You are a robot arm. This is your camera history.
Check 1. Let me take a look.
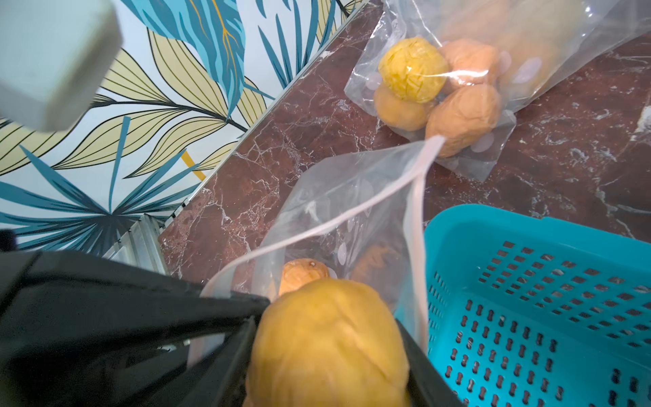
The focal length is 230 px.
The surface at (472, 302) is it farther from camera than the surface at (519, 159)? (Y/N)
N

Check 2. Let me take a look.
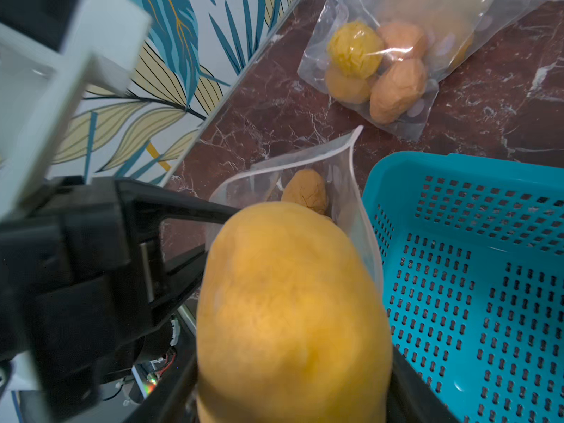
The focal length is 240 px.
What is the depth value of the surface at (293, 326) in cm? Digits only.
6.2

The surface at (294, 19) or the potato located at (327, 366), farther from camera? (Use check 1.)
surface at (294, 19)

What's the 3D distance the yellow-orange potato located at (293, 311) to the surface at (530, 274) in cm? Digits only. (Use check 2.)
32.3

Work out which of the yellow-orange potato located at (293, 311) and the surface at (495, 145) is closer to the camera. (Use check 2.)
yellow-orange potato located at (293, 311)

